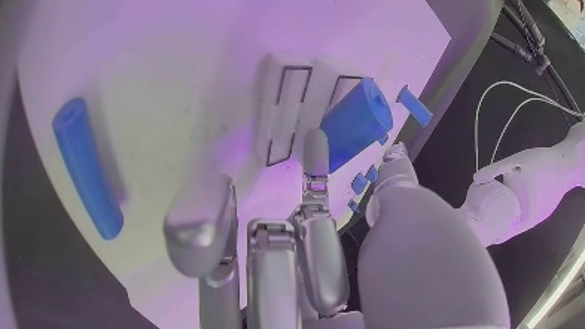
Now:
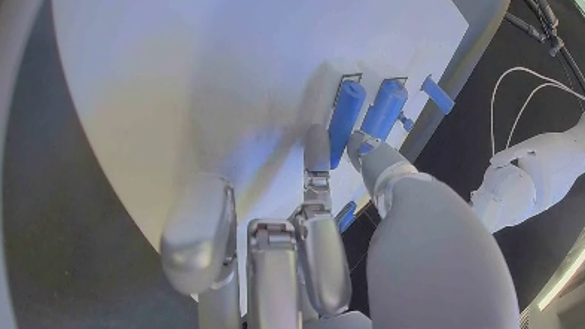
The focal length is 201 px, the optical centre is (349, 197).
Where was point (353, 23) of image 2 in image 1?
[305, 17]
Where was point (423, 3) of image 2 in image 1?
[394, 4]
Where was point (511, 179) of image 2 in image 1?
[494, 196]
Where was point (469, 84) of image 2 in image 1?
[454, 103]
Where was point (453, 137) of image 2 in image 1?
[437, 157]
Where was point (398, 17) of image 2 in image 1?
[363, 15]
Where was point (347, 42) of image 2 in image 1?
[300, 38]
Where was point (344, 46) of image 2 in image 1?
[296, 43]
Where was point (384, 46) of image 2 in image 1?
[348, 48]
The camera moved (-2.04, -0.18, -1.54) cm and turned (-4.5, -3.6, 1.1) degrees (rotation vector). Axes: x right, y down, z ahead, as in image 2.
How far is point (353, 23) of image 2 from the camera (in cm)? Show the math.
Same point in image 1: (305, 17)
Lens distortion: too large to triangulate
Depth by eye ≈ 9.5 cm
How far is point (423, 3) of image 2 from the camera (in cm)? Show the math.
Same point in image 1: (394, 4)
Lens distortion: too large to triangulate
Depth by eye ≈ 12.4 cm
